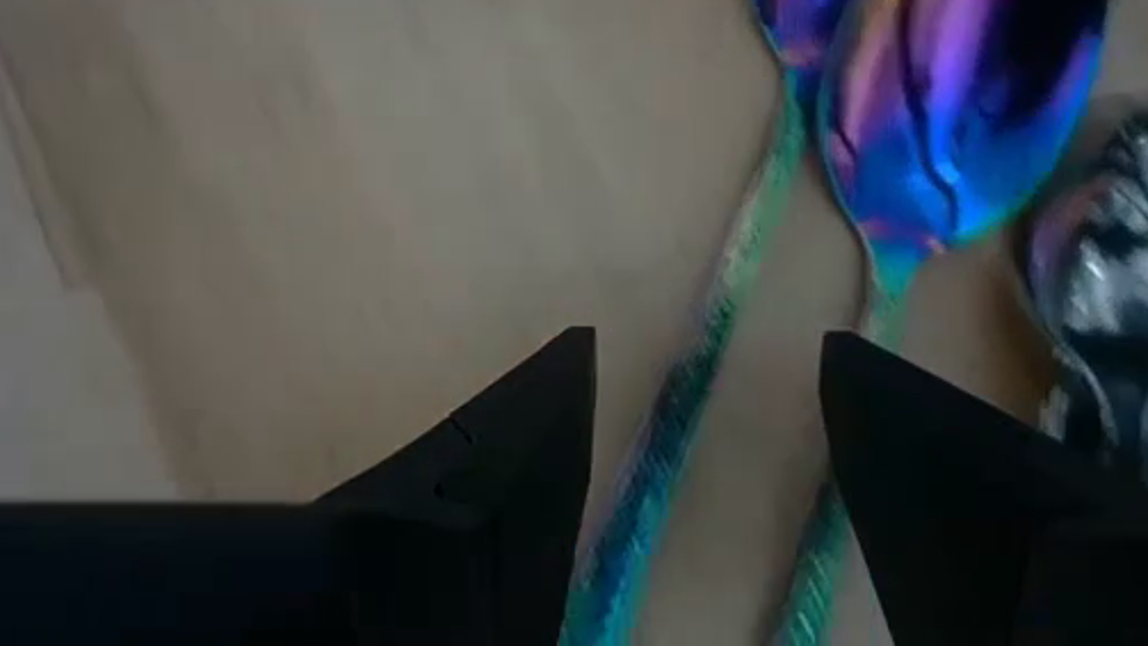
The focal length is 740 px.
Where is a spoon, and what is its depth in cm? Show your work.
Position in the image: (973, 28)
Opposite edges: (844, 10), (1065, 148)
Apparent size = sqrt((1065 - 844)^2 + (148 - 10)^2) = 261 px
True size ≈ 4.2 cm
Distance from the camera = focal length * true size / apparent size = 740 * 4.2 / 261 = 11.9 cm
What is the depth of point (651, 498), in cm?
11.9
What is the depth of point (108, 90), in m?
0.12
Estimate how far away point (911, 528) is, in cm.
7.9
